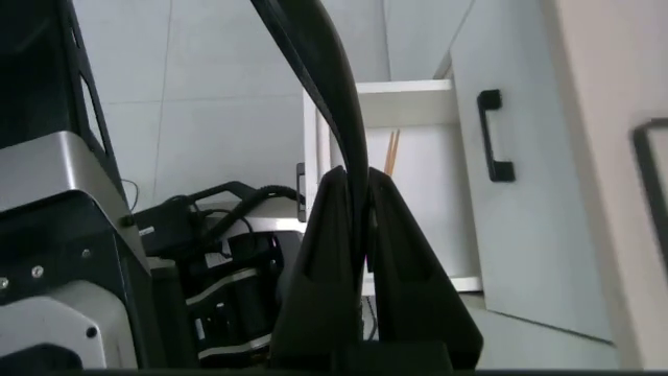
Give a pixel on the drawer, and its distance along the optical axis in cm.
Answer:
(418, 98), 55.4 cm

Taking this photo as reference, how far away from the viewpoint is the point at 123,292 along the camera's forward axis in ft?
0.855

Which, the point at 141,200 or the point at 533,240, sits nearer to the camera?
the point at 533,240

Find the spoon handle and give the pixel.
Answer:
[326,73]

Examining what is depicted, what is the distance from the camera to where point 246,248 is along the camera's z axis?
30.83 inches

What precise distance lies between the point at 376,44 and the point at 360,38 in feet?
0.184

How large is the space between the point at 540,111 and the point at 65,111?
395 millimetres

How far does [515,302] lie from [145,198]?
3.469 feet

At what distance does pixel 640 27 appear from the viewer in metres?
0.233

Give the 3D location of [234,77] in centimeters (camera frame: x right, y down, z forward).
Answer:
(-32.0, -36.6, 112.8)

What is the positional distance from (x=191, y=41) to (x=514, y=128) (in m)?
1.163

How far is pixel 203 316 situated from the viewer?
2.335 ft

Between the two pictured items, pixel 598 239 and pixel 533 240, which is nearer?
pixel 598 239

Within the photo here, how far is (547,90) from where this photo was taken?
281 millimetres

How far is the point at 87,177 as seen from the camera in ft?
0.840

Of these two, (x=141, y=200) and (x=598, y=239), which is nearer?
(x=598, y=239)

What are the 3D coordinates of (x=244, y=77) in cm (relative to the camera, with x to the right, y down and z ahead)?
(-28.5, -36.5, 112.4)

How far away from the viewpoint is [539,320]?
309mm

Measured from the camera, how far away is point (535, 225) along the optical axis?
31.0 centimetres
